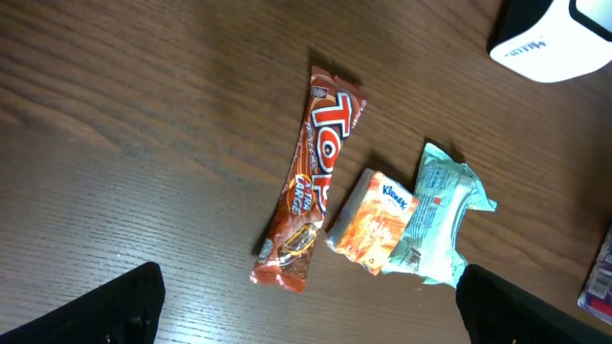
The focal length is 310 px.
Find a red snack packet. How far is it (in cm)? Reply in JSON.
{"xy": [337, 104], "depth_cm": 22.7}
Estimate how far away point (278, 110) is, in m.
0.25
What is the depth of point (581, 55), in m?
0.25
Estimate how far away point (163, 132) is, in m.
0.23
